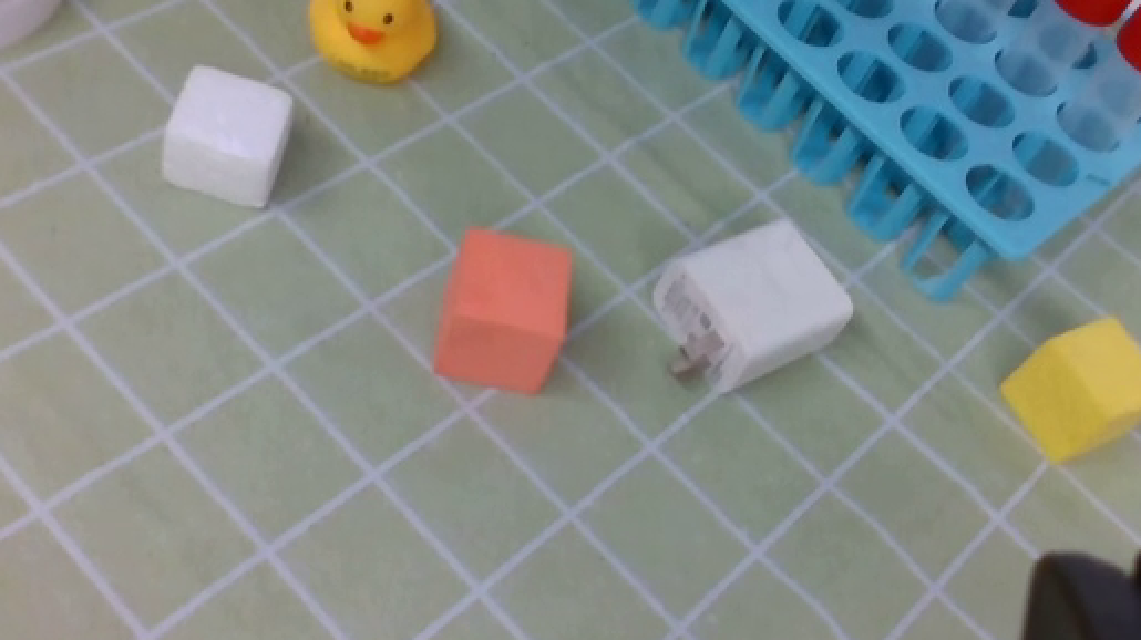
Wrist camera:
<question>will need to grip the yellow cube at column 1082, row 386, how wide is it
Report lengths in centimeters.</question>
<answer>5.1</answer>
